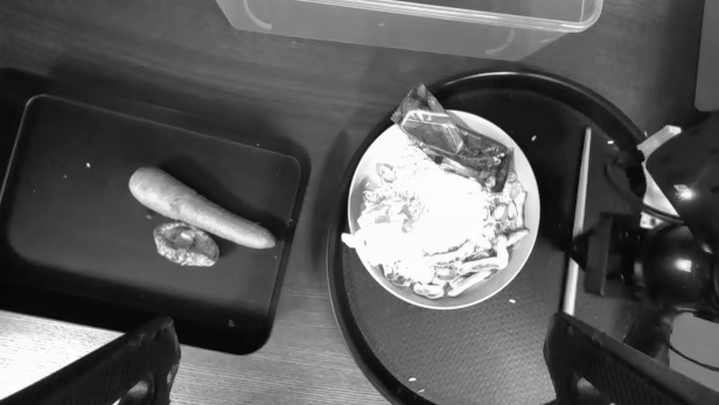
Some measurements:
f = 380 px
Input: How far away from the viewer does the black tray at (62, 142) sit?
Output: 34.2 centimetres
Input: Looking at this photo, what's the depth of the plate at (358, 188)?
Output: 35.2 centimetres
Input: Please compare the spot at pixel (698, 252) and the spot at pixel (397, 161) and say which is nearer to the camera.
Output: the spot at pixel (698, 252)
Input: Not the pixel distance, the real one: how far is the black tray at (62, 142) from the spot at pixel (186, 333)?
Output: 20.4 centimetres
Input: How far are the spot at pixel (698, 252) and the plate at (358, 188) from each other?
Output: 25.0 centimetres
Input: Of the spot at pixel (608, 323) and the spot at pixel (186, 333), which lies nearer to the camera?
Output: the spot at pixel (186, 333)
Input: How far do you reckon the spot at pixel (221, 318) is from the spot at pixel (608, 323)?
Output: 39.2 centimetres
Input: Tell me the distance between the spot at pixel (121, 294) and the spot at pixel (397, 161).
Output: 28.0 centimetres
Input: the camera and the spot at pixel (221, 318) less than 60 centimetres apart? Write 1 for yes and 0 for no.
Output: 1
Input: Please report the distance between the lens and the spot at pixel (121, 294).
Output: 34.5 centimetres
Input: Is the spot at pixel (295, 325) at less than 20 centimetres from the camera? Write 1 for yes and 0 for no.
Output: 0
